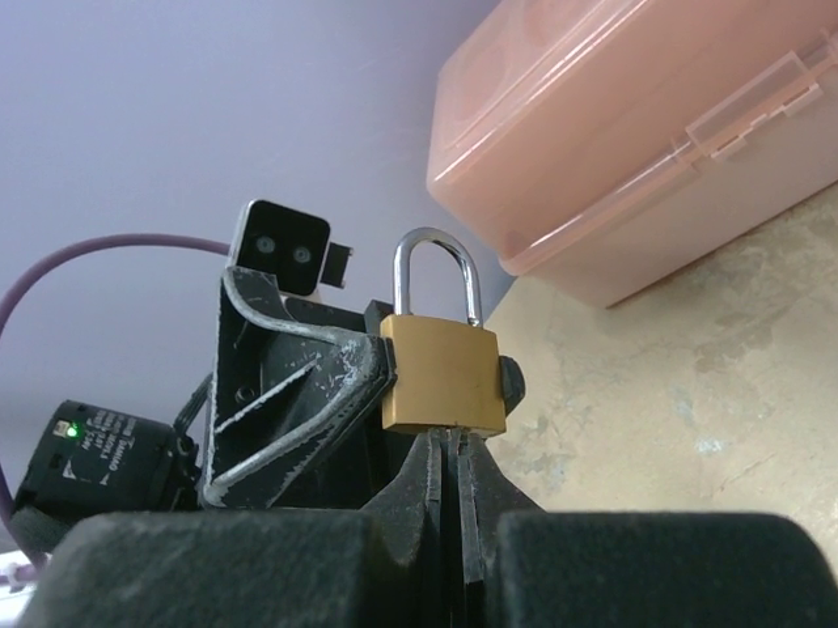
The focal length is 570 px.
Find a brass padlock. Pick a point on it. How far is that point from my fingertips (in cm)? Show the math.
Where the fingertips would meet: at (453, 422), depth ≈ 14.8 cm
Brass padlock: at (444, 393), depth ≈ 15.4 cm
Ahead = object depth - fingertip depth = 15.4 - 14.8 = 0.6 cm
Right of the fingertips ≈ -0.3 cm
Down from the fingertips ≈ -0.7 cm
Straight-line distance = √(ahead² + right² + down²) = √(0.6² + (-0.3)² + (-0.7)²) = 1.0 cm
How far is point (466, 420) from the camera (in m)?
0.155
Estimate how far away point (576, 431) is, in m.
0.486
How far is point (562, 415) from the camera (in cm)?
50.7
